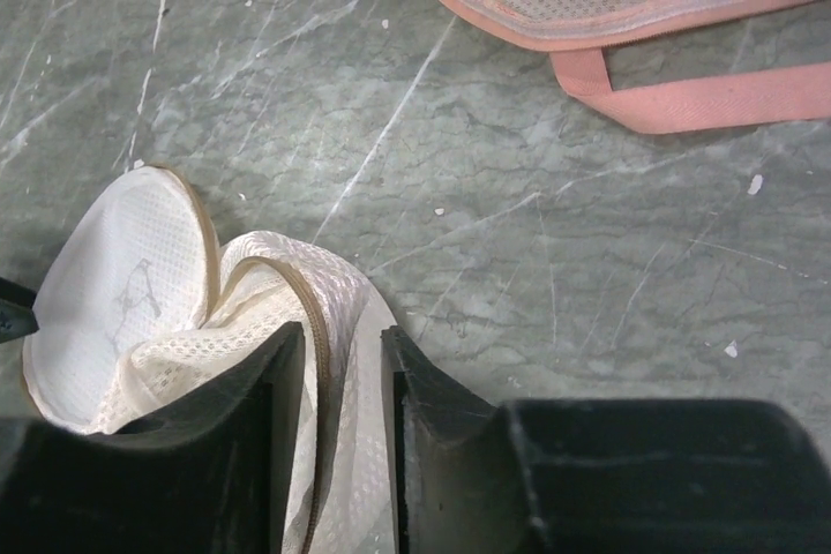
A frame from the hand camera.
Prompt: Distance, please: fingertips to the bag near (159, 306). Give it in inches.
Response: Estimated at 6.1 inches.

Prompt: In this wrist-cam shot, is the pink pouch on the left or the right side of the fingers?
Response: I'm going with right.

Prompt: Give the along-axis distance from the fingertip plane to the pink pouch. Give it in inches.
Response: The pink pouch is 5.1 inches ahead.

